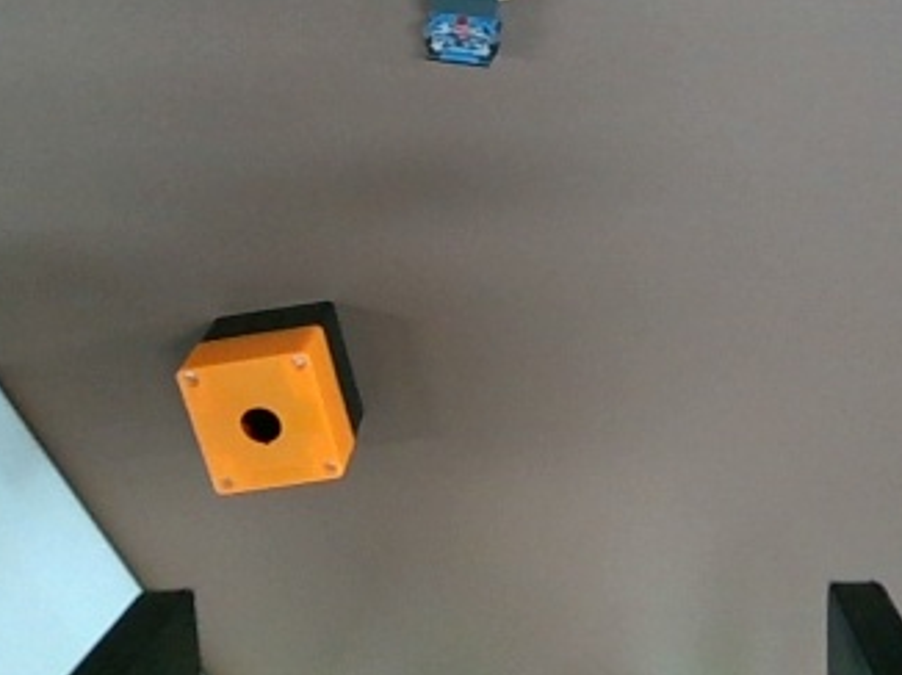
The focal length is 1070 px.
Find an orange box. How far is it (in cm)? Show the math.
Location: (267, 383)
Endpoints: (257, 314), (283, 486)
Size in pixels = √((283 − 257)² + (486 − 314)²) = 174 px
Real size ≈ 9.6 cm
Distance from the camera = focal length × real size ÷ size in pixels = 1070 × 9.6 ÷ 174 = 59.0 cm
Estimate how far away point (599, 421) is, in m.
0.64
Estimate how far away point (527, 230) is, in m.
0.60
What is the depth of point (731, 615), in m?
0.69
